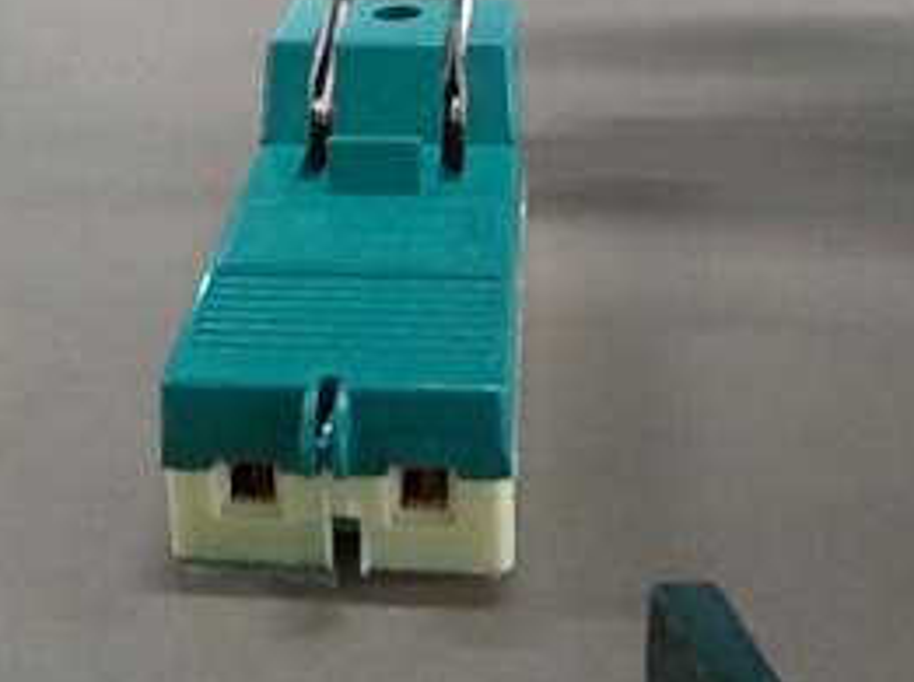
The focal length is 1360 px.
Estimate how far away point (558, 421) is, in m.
0.205
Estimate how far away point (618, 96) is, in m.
0.330
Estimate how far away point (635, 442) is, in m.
0.199
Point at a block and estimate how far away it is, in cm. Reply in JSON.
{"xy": [351, 295], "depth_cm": 18.2}
